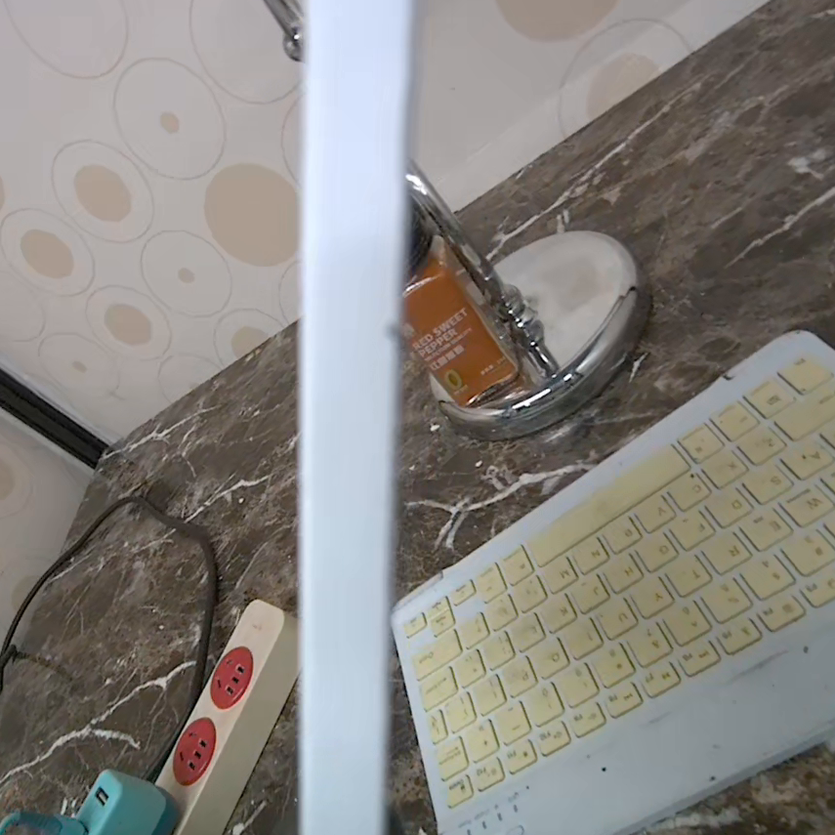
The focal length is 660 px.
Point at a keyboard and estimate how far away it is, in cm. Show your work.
Pixel: (794, 561)
Endpoints: (643, 432), (797, 752)
Apparent span = sqrt((797 - 643)^2 + (752 - 432)^2) = 355 px
True span: about 14.9 cm
Distance from the camera = focal length * true span / apparent span = 660 * 14.9 / 355 = 27.7 cm
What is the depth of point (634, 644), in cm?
27.8
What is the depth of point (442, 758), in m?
0.310
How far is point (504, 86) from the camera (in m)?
0.555
